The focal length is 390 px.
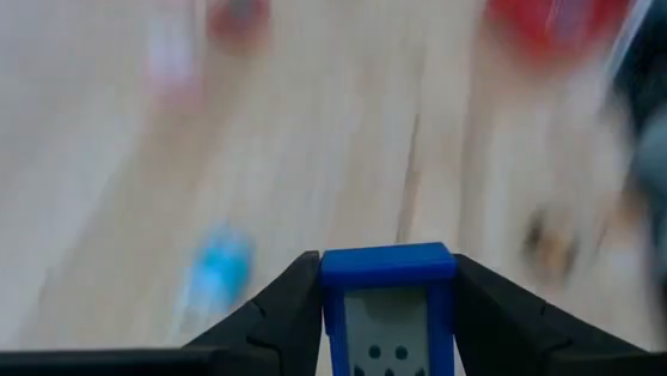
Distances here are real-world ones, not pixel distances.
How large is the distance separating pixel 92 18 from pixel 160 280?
211mm

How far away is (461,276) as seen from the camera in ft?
0.29

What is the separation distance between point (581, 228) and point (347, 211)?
20.7 cm

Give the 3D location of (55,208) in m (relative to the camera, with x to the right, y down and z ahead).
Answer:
(-0.161, 0.012, 0.228)

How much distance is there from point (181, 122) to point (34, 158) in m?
0.09

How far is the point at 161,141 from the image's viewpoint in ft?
0.86

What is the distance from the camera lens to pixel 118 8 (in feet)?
1.01

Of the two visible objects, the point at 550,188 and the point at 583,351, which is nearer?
the point at 583,351

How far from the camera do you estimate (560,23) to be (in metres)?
0.39

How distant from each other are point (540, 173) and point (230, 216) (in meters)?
0.27

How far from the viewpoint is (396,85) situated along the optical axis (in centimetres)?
34.3

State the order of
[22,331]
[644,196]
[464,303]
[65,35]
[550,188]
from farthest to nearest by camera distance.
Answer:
[644,196] → [550,188] → [65,35] → [22,331] → [464,303]

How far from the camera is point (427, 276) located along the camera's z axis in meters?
0.09

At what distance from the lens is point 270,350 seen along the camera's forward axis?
0.06 m

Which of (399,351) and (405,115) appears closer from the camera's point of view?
(399,351)

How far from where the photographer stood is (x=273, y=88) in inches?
12.14

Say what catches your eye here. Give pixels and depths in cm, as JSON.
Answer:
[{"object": "digit display", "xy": [389, 321], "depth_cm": 9.2}]

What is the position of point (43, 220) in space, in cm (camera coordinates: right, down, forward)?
(-16.4, 1.9, 22.3)
